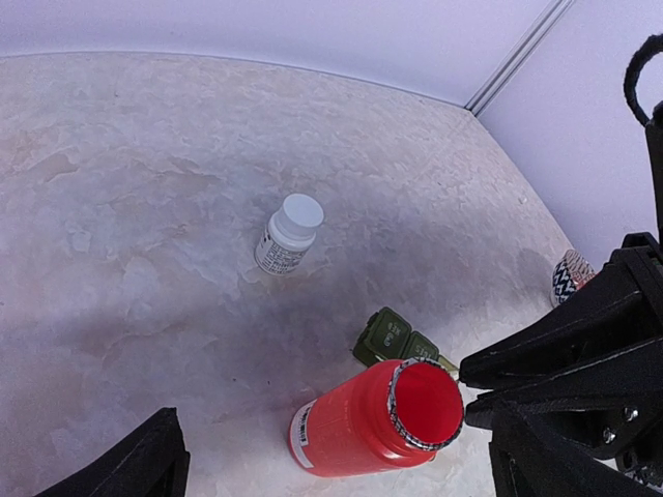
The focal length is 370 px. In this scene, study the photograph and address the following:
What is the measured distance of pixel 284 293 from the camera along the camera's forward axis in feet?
0.869

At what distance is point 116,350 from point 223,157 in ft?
0.641

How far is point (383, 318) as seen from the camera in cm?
25.9

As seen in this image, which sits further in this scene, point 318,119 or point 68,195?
point 318,119

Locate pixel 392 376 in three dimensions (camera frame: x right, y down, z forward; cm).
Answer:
(2.4, 5.2, 14.1)

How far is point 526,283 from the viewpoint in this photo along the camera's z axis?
1.438 feet

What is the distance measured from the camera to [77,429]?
148 mm

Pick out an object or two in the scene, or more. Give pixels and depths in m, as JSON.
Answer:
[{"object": "white bottle", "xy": [290, 233], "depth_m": 0.235}]

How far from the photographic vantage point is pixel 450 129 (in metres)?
0.618

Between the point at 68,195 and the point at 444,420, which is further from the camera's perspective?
the point at 68,195

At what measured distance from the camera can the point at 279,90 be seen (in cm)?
42.6

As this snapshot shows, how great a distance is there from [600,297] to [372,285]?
206mm

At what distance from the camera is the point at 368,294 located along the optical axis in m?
0.301

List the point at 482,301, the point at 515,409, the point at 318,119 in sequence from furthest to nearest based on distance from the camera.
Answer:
the point at 318,119 → the point at 482,301 → the point at 515,409

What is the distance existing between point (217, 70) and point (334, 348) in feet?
1.146

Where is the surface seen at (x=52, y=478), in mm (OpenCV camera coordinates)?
(-147, 121, 125)

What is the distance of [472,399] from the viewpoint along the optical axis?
285 millimetres

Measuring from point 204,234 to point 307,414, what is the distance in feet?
0.494
